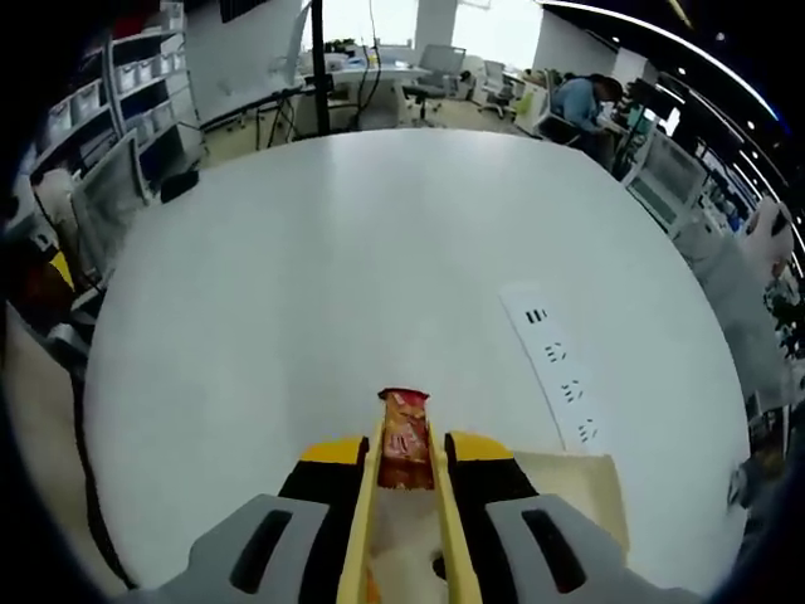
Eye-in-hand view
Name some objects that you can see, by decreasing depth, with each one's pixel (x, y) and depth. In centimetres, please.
gray office chair: [550, 126]; 144.6 cm
white power strip: [564, 378]; 21.4 cm

